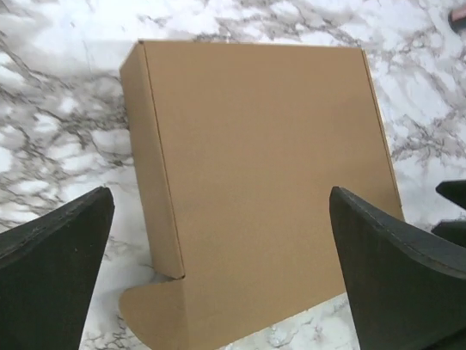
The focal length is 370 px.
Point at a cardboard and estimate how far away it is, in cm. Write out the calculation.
Position in the image: (256, 122)
Edge pixels: (260, 329), (261, 45)
Span in pixels = √((261 - 260)² + (329 - 45)²) = 284 px
Real span ≈ 24.3 cm
Distance = focal length · real span / span in pixels = 370 · 24.3 / 284 = 31.7 cm
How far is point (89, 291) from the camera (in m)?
0.126
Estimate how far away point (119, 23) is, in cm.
34.7
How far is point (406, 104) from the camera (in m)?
0.543
